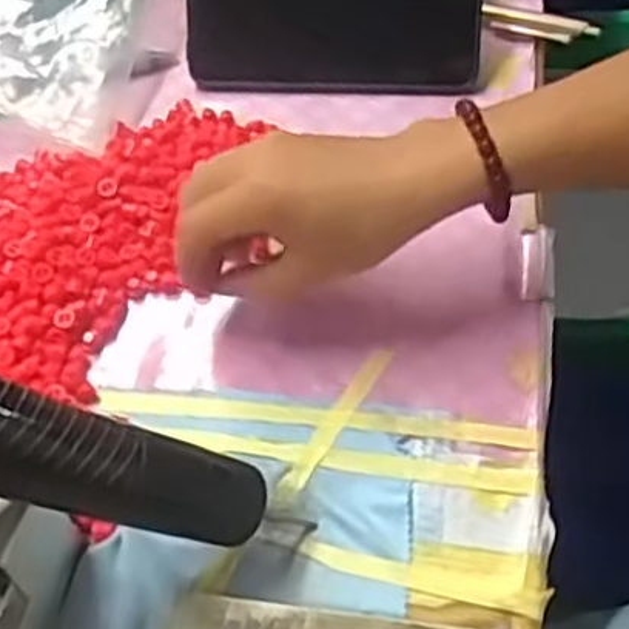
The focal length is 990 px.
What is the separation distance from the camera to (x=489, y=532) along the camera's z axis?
42.6 cm

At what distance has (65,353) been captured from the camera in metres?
0.467

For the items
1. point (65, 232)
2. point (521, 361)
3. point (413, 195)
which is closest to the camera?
point (413, 195)

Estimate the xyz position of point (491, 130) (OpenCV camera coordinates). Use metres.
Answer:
(0.078, -0.081, 0.433)

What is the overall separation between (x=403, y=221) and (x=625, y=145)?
103 millimetres

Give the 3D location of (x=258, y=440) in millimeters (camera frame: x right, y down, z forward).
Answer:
(-25, 56, 449)

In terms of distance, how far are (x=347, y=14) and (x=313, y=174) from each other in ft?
0.676

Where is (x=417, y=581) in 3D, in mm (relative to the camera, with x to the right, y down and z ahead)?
(42, 109, 414)

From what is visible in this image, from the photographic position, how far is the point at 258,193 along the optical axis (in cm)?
40.3

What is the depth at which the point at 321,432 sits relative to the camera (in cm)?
45.1

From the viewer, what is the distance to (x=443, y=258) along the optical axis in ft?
1.688

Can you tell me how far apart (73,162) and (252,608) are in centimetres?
26.9

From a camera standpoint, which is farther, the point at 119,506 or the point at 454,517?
the point at 454,517

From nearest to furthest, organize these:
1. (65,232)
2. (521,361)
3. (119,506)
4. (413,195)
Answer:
(119,506)
(413,195)
(521,361)
(65,232)

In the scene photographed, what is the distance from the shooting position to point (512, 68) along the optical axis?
592 mm

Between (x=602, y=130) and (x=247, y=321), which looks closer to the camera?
(x=602, y=130)

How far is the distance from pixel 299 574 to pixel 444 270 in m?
0.176

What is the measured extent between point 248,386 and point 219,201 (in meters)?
0.101

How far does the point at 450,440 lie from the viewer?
446 mm

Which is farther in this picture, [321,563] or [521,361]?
[521,361]

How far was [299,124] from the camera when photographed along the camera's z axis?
0.579m

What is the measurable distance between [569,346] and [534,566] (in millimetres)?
380

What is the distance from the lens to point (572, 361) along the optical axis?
0.798 m
